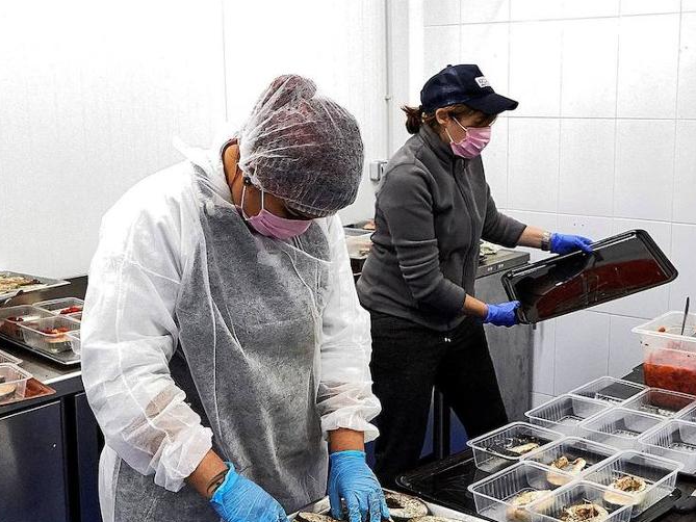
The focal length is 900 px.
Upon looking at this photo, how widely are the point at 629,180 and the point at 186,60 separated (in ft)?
5.95

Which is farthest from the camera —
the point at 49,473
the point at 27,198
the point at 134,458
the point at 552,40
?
the point at 552,40

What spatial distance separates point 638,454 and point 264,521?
2.58ft

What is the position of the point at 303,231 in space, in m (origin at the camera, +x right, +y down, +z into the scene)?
(-0.08, -0.06, 1.68)

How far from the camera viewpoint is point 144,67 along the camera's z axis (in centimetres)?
320

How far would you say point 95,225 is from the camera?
3.15 metres

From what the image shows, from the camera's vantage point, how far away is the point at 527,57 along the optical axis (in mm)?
3829

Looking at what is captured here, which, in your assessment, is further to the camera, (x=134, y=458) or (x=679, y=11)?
(x=679, y=11)

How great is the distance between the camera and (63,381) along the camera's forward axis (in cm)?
238

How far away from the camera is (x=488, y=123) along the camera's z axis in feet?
8.66

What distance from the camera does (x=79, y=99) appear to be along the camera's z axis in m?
3.03

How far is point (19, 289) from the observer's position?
8.64ft

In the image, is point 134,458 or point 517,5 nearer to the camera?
point 134,458

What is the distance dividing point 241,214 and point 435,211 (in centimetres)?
110

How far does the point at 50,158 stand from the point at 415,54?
74.4 inches

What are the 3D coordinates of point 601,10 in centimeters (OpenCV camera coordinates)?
(104, -103, 358)

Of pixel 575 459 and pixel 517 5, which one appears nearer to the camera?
pixel 575 459

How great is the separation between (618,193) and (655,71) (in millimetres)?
522

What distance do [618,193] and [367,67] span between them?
4.15 feet

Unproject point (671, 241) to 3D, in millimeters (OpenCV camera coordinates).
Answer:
(1304, -76, 3550)

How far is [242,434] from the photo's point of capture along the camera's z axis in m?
1.71

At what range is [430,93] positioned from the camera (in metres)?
2.61

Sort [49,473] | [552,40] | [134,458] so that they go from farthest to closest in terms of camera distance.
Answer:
[552,40]
[49,473]
[134,458]
